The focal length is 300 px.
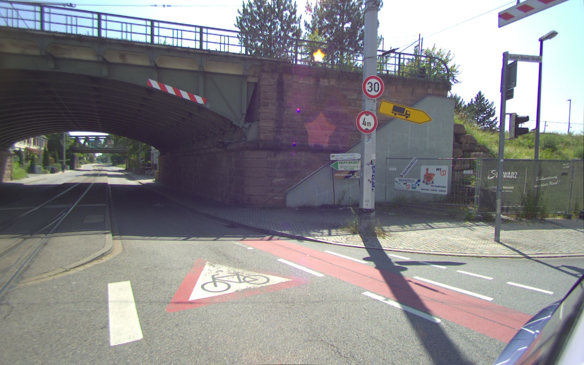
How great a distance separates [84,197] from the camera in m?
15.0

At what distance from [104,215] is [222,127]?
622 cm

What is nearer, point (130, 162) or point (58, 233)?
point (58, 233)

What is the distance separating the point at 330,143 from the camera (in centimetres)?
1286

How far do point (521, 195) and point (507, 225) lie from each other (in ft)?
6.53

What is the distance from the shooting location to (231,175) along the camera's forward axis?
13.7 metres

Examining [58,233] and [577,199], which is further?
[577,199]

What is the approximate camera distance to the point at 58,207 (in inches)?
435

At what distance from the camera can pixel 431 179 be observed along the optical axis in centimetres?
1374

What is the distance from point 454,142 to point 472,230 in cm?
712

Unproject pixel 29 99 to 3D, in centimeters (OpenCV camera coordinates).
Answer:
(-1375, -408, 1605)

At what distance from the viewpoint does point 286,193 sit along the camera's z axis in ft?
40.9

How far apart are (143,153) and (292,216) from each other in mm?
51393

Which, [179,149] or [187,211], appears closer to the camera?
[187,211]

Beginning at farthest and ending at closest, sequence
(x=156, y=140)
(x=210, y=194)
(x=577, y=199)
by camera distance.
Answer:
(x=156, y=140) > (x=210, y=194) > (x=577, y=199)

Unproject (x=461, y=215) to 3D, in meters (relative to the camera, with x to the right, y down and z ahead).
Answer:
(5.98, 1.21, 10.41)

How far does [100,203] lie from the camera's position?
12344 millimetres

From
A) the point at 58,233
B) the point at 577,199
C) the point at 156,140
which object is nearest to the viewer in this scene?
the point at 58,233

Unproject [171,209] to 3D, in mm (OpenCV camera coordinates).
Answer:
(-4828, 1227, 12520)

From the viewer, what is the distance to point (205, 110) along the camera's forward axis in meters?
13.8

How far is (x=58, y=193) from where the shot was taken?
17.3 meters

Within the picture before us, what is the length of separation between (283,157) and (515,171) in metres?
8.15

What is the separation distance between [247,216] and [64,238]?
17.1ft
